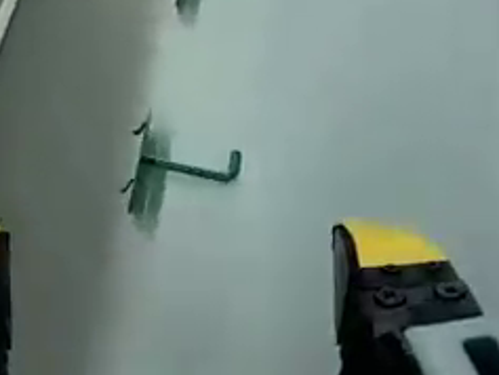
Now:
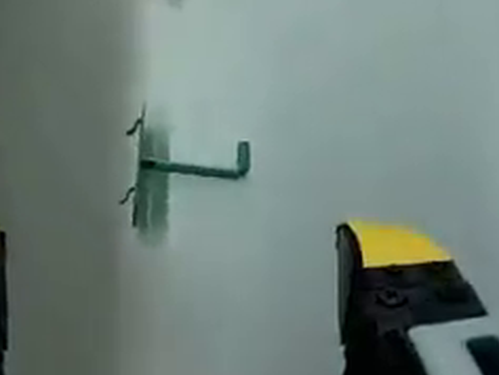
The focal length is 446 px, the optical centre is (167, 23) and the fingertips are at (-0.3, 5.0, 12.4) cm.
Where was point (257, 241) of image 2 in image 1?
[243, 239]
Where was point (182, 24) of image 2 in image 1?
[194, 44]
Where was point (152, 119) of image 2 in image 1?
[157, 123]
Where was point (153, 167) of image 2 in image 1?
[153, 164]
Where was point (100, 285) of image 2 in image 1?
[95, 265]
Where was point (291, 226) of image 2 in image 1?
[283, 230]
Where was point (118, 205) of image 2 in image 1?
[119, 193]
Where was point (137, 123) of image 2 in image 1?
[143, 125]
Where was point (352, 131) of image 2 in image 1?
[342, 149]
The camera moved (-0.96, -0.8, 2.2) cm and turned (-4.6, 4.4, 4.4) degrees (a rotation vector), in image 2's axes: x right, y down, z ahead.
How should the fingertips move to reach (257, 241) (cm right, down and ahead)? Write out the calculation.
Match in image 1: (243, 239)
Lens distortion: large, but it mostly cancels out here
Without the rotation = (243, 239) rotated by (4.6, -4.4, -4.4) degrees = (220, 189)
Disparity in y = 189 − 241 = -52 px
Pixels from centre = 189 − 23 = 166 px
Depth = (focal length × move down − pixels from centre × move ahead) ÷ disparity = (446 × (-0.8) − 166 × 2.2) ÷ (-52) = (-356.8 − 365.2) ÷ (-52) = -722 ÷ (-52) = 13.9 cm
Right of the camera ≈ 3.1 cm
Down from the camera ≈ 7.5 cm
Offset = (right, down, depth) − fingertips = (3.1, 7.5, 13.9) − (-0.3, 5.0, 12.4) = (3.4, 2.5, 1.5) cm
Between the fingers? no
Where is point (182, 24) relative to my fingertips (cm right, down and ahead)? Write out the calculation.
Match in image 1: (194, 44)
Lens distortion: small
Without the rotation = (194, 44) rotated by (4.6, -4.4, -4.4) degrees = (160, 7)
Disparity in x = 160 − 182 = -22 px
Pixels from centre = 160 − 167 = -7 px
Depth = (focal length × move right − pixels from centre × move ahead) ÷ disparity = (446 × (-0.96) − (-7) × 2.2) ÷ (-22) = (-428.16 − (-15.4)) ÷ (-22) = -412.76 ÷ (-22) = 18.8 cm
Right of the camera = (x − centre x) × depth ÷ focal length = (182 − 167) × 18.8 ÷ 446 = 0.6 cm
Down from the camera = (y − centre y) × depth ÷ focal length = (24 − 23) × 18.8 ÷ 446 = 0.0 cm
Offset = (right, down, depth) − fingertips = (0.6, 0.0, 18.8) − (-0.3, 5.0, 12.4) = (0.9, -5.0, 6.4) cm
Between the fingers? no
